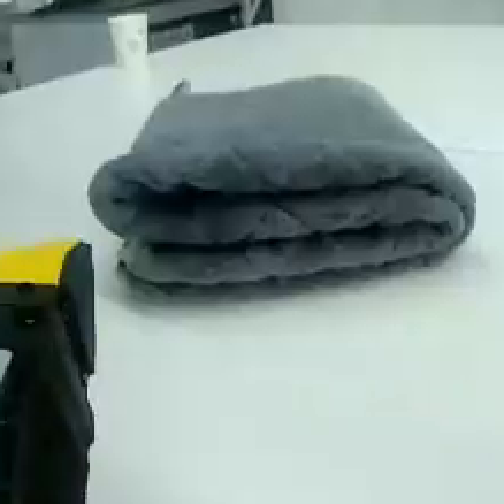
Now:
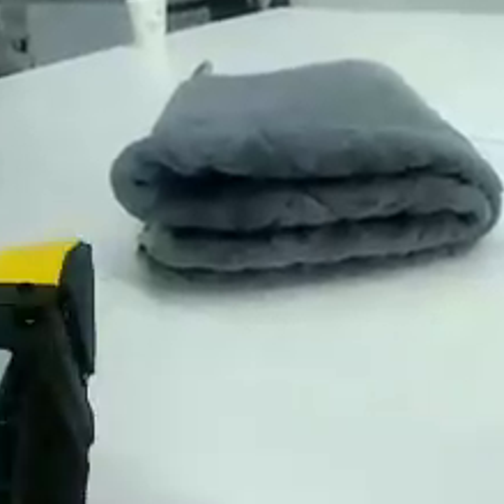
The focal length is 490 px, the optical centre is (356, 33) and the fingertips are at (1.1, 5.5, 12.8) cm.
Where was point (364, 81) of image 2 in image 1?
[339, 97]
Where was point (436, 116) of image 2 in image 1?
[410, 129]
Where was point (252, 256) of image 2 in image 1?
[227, 270]
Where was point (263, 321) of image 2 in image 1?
[242, 332]
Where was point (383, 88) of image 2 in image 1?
[358, 103]
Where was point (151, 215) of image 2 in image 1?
[130, 231]
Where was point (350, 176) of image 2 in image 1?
[323, 189]
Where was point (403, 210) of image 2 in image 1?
[375, 222]
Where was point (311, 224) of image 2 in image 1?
[285, 237]
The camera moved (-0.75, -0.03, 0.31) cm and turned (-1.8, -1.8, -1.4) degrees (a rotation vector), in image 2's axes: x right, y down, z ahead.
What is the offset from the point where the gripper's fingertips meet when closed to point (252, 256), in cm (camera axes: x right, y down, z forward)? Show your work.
In image 1: (227, 270)
Lens distortion: too large to triangulate
Depth by eye ≈ 20.0 cm
Right of the camera ≈ -4.7 cm
Down from the camera ≈ 10.0 cm
Offset = (right, down, depth) − fingertips = (-4.7, 10.0, 20.0) − (1.1, 5.5, 12.8) = (-5.8, 4.5, 7.2) cm
Between the fingers? no
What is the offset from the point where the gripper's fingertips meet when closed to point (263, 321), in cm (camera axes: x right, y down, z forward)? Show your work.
In image 1: (242, 332)
Lens distortion: too large to triangulate
Depth by eye ≈ 18.3 cm
Right of the camera ≈ -4.0 cm
Down from the camera ≈ 12.5 cm
Offset = (right, down, depth) − fingertips = (-4.0, 12.5, 18.3) − (1.1, 5.5, 12.8) = (-5.1, 7.0, 5.5) cm
Between the fingers? no
